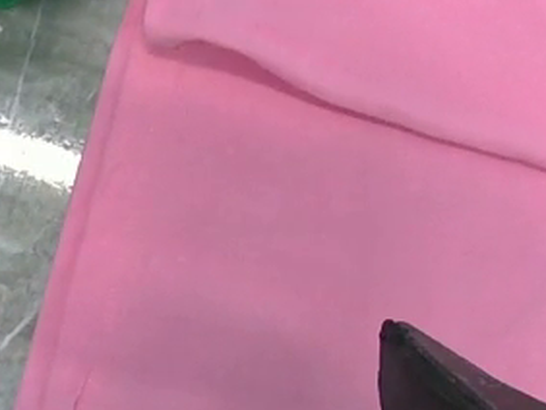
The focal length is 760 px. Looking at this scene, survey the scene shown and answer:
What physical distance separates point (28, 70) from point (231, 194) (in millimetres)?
85

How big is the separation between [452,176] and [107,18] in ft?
0.47

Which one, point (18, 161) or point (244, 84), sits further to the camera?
point (244, 84)

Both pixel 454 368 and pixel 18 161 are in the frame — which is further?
pixel 18 161

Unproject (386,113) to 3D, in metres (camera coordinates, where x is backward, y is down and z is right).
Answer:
(-0.295, -0.035, 0.042)

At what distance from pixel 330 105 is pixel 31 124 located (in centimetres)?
11.0

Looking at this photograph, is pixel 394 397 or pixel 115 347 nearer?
pixel 394 397

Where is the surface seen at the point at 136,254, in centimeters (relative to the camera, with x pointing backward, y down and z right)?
(-27.0, 1.8, -4.9)

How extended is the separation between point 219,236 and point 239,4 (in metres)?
0.09

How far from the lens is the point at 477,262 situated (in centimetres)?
29.9

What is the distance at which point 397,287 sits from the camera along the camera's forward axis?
11.47 inches

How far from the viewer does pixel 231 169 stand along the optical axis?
280 millimetres

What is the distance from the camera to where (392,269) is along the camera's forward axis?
291 millimetres

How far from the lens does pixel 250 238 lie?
280mm

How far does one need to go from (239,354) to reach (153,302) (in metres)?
0.04

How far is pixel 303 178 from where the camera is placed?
0.939 ft

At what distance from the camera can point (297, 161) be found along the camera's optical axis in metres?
0.29

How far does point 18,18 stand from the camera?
0.27 metres

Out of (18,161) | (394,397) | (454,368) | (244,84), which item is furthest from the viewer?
(244,84)

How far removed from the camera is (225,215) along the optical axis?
10.97 inches

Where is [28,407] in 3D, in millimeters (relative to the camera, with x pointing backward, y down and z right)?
(-258, 71, -87)

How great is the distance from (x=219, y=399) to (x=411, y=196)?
106 mm

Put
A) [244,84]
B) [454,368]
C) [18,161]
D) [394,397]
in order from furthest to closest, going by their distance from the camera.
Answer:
1. [244,84]
2. [18,161]
3. [394,397]
4. [454,368]
